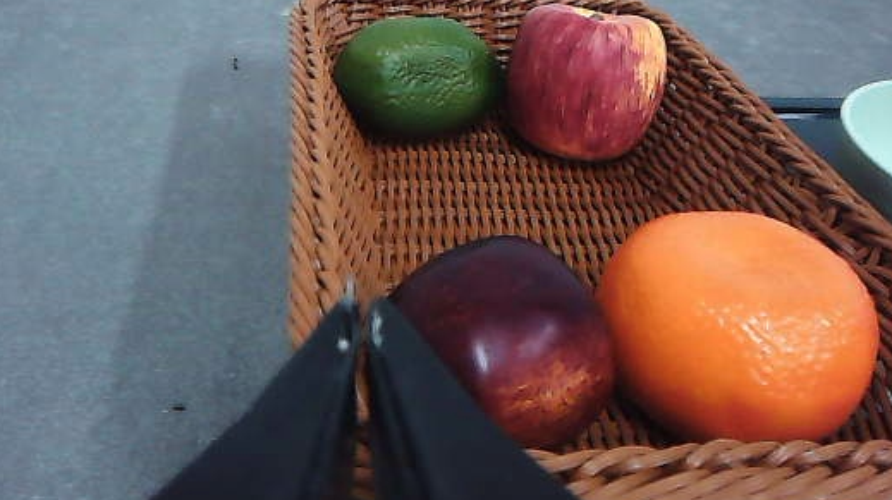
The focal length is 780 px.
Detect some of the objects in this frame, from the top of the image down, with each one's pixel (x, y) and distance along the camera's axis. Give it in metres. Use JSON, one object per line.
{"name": "red apple", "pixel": [581, 83], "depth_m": 0.340}
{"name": "orange fruit", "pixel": [720, 323], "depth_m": 0.214}
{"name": "red apple", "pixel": [526, 339], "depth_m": 0.202}

